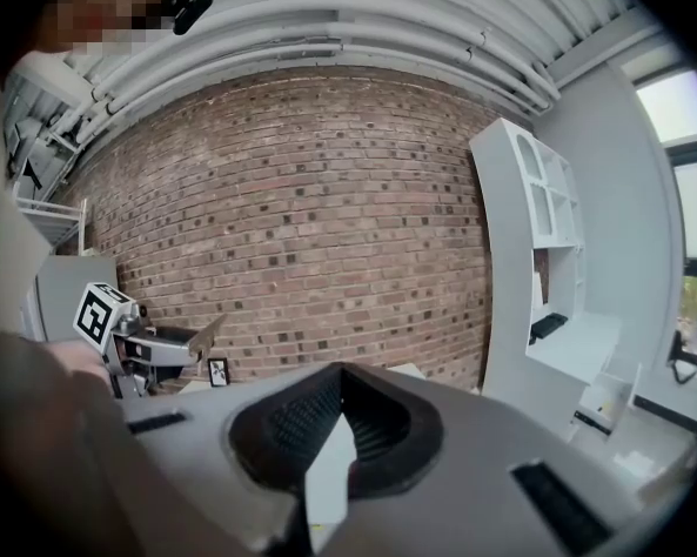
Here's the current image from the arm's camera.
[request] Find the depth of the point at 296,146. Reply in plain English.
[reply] Looking through the camera, the point at 296,146 is about 70.5 centimeters away.
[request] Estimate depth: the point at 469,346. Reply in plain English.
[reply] The distance from the camera to the point at 469,346 is 90.9 centimeters.
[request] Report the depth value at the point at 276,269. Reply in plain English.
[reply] The range from the camera to the point at 276,269 is 74.4 centimeters.
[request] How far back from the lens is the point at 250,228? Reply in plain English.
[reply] Seen from the camera, the point at 250,228 lies at a depth of 71.3 centimeters.
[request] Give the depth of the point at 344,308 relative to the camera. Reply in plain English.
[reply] The point at 344,308 lies at roughly 79.4 centimeters from the camera.
